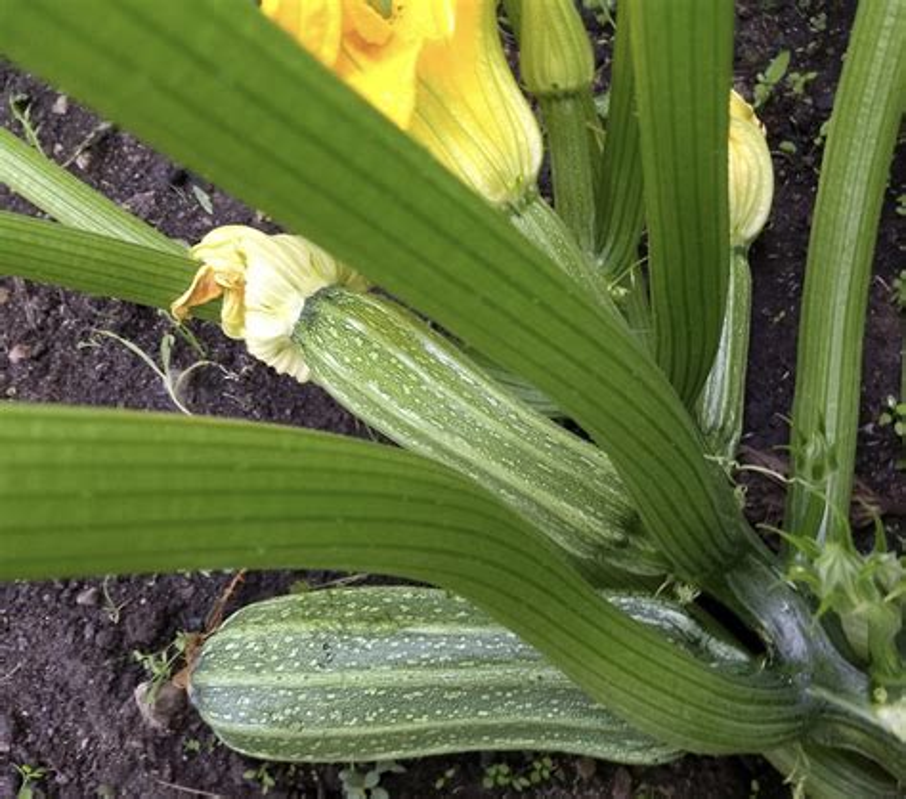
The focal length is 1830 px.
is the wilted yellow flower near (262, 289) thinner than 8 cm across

yes

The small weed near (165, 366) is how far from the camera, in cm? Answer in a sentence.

The image puts the small weed near (165, 366) at a depth of 83.0 cm.

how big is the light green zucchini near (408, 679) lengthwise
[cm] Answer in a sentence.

The physical length of the light green zucchini near (408, 679) comes to roughly 19.7 cm.

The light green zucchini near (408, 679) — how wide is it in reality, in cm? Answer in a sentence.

From the image, the width of the light green zucchini near (408, 679) is estimated at 6.0 cm.

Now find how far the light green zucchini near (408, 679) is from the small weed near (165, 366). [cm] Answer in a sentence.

The small weed near (165, 366) and the light green zucchini near (408, 679) sit about 24.1 cm from each other.

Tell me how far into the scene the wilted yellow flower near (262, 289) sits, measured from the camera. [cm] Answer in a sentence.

The range from the camera to the wilted yellow flower near (262, 289) is 65.6 cm.

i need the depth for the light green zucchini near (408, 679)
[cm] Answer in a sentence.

The depth of the light green zucchini near (408, 679) is 65.1 cm.

